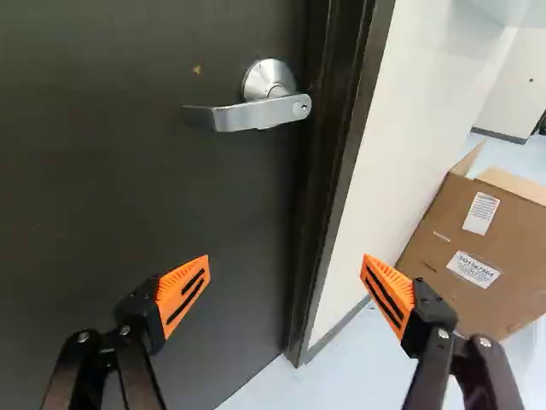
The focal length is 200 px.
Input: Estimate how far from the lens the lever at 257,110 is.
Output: approximately 20.7 centimetres
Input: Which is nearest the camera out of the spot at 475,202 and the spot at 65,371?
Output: the spot at 65,371
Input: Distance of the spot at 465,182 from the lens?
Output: approximately 76.1 centimetres
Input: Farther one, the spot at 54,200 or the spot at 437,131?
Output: the spot at 437,131
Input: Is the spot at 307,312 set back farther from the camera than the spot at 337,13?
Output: yep
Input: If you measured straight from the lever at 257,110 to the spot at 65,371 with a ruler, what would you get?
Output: approximately 22.4 centimetres
